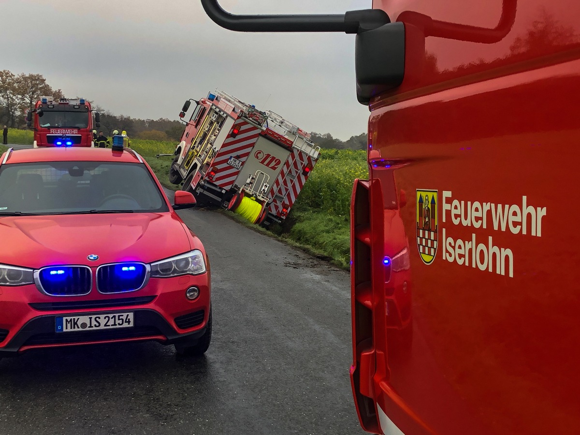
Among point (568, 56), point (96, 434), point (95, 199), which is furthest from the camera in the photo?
point (95, 199)

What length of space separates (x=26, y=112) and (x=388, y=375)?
22.5 meters

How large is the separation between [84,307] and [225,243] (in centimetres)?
621

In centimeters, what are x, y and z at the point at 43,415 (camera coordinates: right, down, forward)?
(-152, 123, 354)

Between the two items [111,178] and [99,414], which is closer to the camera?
[99,414]

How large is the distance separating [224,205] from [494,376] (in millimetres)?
13954

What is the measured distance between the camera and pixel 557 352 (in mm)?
1173

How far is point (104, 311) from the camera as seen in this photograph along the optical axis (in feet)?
12.7

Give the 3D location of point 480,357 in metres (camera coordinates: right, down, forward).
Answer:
(0.47, 0.35, 1.42)

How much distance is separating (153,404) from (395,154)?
265cm

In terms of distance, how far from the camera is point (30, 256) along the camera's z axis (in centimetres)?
388

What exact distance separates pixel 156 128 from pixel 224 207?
61.2 m

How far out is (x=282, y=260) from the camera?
29.5 ft

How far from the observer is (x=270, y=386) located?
406 cm

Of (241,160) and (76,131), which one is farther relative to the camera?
(76,131)

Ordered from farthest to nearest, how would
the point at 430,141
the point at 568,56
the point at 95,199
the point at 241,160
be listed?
the point at 241,160 > the point at 95,199 > the point at 430,141 > the point at 568,56

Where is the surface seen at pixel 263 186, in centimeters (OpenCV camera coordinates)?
(-69, -79, 1478)

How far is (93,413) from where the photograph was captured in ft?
11.7

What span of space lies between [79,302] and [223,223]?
9.15 meters

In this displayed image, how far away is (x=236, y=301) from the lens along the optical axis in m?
6.25

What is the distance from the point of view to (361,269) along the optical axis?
2150mm

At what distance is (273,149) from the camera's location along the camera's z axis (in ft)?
48.8

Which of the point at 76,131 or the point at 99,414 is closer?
the point at 99,414
